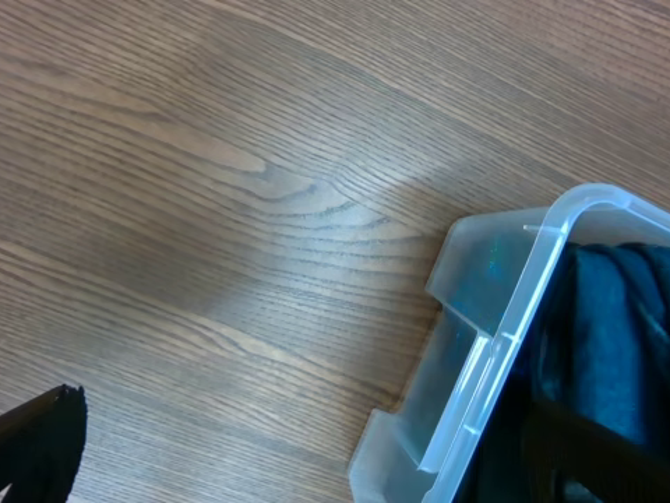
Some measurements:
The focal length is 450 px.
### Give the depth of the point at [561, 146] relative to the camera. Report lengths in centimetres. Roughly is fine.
37 centimetres

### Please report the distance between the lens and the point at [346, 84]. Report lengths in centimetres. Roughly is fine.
33 centimetres

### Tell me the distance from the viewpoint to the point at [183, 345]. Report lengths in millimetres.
325 millimetres

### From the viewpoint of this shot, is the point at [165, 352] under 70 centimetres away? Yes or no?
yes

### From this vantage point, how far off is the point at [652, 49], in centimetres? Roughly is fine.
38 centimetres

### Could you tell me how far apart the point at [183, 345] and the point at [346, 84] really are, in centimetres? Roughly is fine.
22 centimetres

